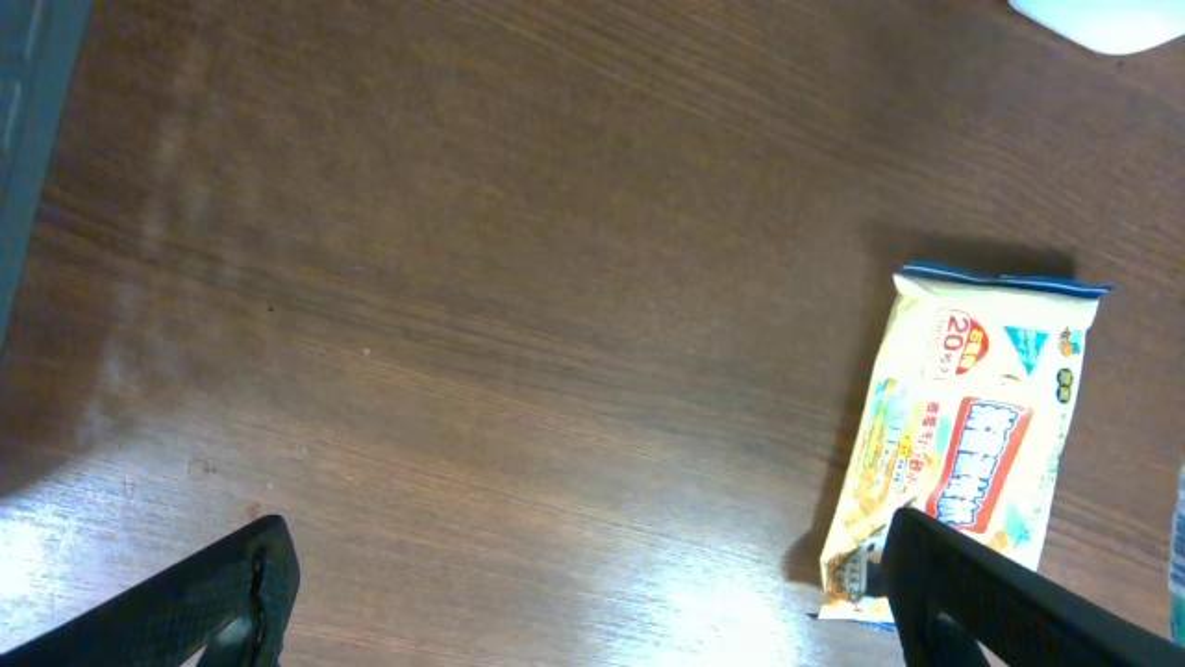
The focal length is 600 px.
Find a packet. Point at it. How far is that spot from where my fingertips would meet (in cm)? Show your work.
Where the fingertips would meet: pixel (589, 547), depth ≈ 9.5 cm
Packet: pixel (976, 371), depth ≈ 32.7 cm
Ahead = object depth − fingertip depth = 32.7 − 9.5 = 23.2 cm
Right of the fingertips ≈ 21.0 cm
Down from the fingertips ≈ -1.4 cm
Total distance = √(ahead² + right² + down²) = √(23.2² + 21.0² + (-1.4)²) = 31.3 cm
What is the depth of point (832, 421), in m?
0.360
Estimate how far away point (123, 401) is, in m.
0.303
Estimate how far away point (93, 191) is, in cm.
28.6
